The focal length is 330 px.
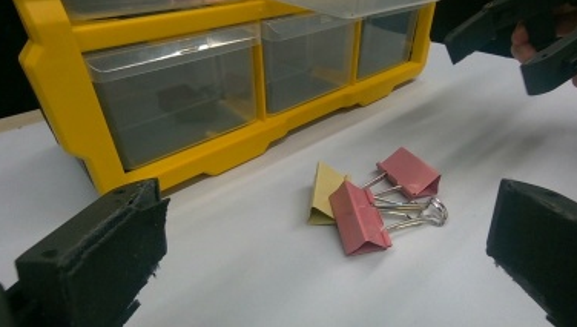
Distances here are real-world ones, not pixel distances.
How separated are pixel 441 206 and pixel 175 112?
0.199 metres

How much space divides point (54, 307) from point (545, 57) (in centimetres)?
24.5

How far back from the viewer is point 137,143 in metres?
0.227

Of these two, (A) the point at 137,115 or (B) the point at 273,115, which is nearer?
(A) the point at 137,115

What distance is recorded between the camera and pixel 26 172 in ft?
0.911

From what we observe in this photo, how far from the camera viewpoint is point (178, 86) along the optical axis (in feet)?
0.753

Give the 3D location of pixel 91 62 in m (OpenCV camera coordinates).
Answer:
(-0.106, -0.055, 0.182)

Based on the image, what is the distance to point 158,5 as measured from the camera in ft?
0.656

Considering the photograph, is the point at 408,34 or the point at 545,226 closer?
the point at 545,226

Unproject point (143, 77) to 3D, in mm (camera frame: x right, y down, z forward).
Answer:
(-90, -54, 210)

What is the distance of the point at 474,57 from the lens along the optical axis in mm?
506

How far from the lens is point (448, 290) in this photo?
7.17 inches

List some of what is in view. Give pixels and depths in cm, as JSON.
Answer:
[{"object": "clips", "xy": [373, 198], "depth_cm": 23.3}]

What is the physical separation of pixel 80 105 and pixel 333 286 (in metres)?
0.171

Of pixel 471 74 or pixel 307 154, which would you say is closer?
pixel 307 154

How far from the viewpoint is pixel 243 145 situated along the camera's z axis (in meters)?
0.275

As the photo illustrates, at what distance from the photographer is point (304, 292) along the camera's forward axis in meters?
0.183

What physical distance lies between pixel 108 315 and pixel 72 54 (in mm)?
154
